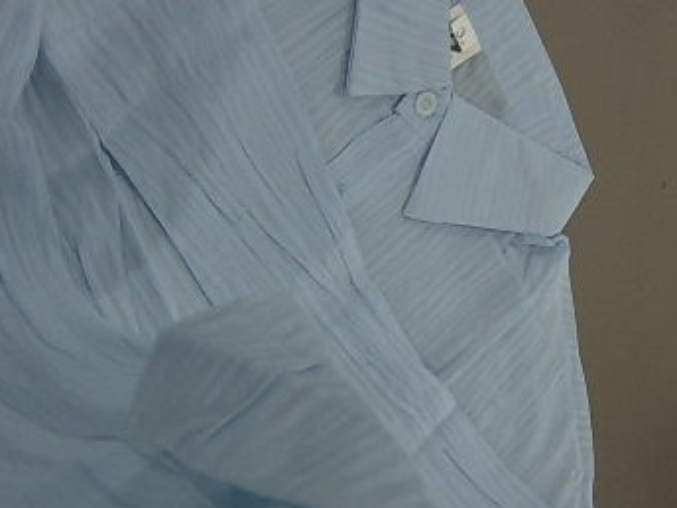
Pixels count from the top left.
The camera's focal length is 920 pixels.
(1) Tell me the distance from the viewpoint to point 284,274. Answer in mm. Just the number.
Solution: 390
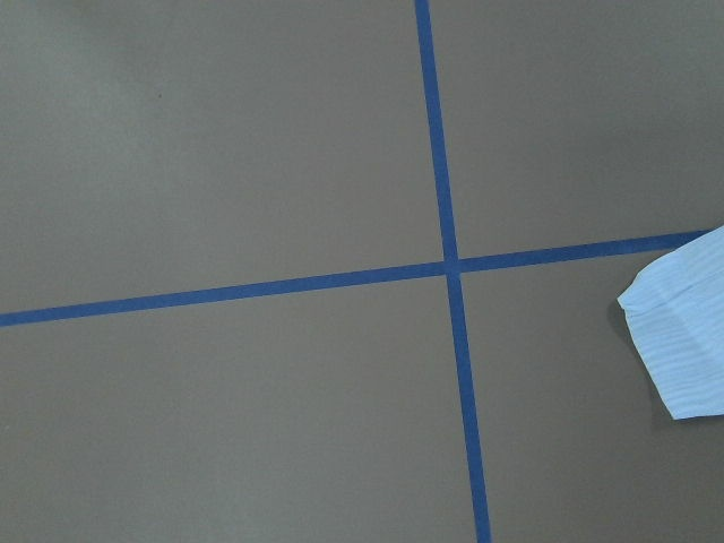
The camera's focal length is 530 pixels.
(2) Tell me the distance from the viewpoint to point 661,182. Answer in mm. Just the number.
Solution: 364
